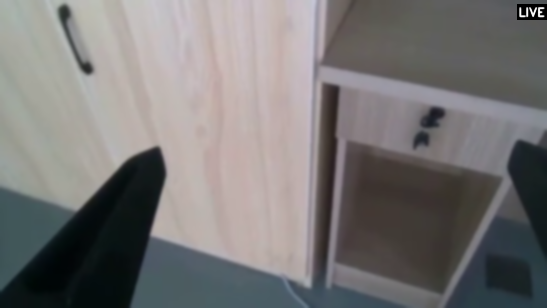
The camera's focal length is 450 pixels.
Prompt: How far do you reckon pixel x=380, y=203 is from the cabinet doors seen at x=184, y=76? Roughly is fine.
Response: ~65 cm

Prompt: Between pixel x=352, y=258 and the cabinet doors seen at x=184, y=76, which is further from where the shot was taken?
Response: Pixel x=352, y=258

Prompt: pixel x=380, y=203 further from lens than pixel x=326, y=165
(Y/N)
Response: Y

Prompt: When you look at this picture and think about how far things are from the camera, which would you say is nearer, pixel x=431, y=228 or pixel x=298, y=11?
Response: Pixel x=298, y=11

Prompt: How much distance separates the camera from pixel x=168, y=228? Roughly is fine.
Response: ~109 cm

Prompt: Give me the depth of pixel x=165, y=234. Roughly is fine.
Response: ~112 cm

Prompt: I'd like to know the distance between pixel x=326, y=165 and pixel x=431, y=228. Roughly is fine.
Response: ~42 cm

